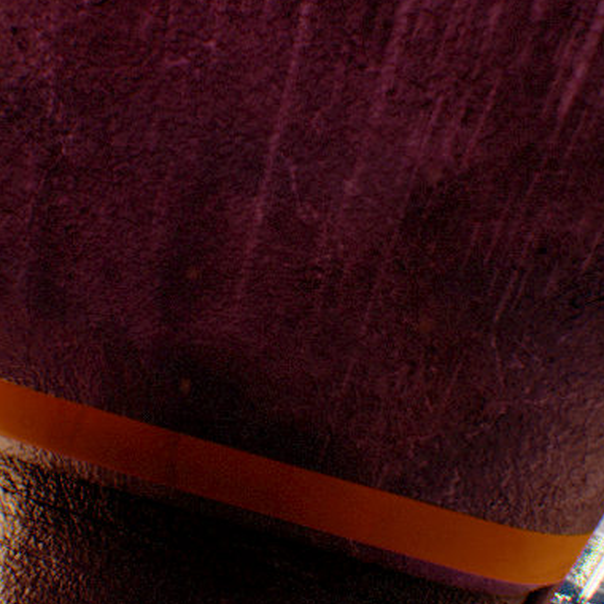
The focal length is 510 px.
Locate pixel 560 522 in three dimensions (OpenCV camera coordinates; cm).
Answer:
(115, 98, 231)

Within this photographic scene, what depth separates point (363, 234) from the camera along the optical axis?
75.4 inches

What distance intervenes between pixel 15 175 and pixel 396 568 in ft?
8.12

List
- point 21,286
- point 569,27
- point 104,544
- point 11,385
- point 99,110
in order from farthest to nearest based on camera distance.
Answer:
point 104,544
point 11,385
point 21,286
point 99,110
point 569,27

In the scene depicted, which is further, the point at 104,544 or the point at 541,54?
the point at 104,544

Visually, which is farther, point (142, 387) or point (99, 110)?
point (142, 387)

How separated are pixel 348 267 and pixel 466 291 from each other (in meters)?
0.46

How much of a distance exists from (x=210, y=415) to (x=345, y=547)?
37.5 inches

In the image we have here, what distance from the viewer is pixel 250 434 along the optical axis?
228cm

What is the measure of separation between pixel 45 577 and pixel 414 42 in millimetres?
3199

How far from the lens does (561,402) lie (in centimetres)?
208

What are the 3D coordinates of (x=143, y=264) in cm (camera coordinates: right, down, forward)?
(-64, -15, 205)

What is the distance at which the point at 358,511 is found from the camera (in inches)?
93.0

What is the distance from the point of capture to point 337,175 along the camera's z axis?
1850mm

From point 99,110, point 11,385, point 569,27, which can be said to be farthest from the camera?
point 11,385

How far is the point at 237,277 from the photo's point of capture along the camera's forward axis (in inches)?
79.7

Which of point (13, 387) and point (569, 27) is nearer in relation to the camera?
point (569, 27)

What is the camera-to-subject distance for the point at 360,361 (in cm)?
210

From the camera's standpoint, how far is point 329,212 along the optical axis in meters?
1.90

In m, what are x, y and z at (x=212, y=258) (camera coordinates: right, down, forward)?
(-0.36, -0.18, 2.01)

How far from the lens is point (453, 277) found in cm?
194

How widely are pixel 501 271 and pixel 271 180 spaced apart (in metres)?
0.92

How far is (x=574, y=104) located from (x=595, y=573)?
14.9m
